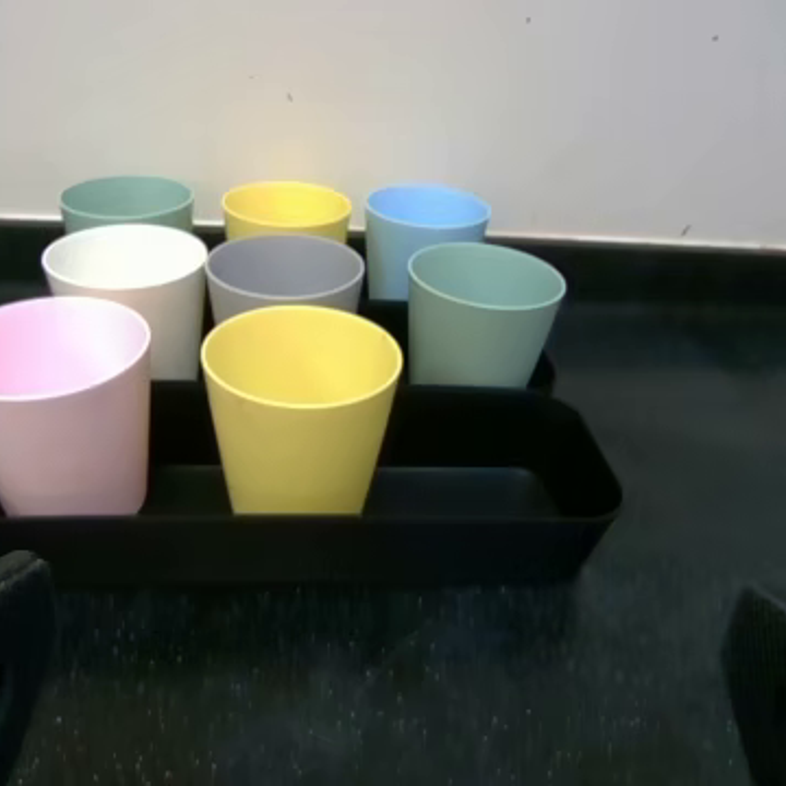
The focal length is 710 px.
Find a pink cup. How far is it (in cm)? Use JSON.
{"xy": [46, 405], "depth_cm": 22.9}
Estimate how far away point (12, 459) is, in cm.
24.3
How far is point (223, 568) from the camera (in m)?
0.27
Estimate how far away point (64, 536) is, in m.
0.26
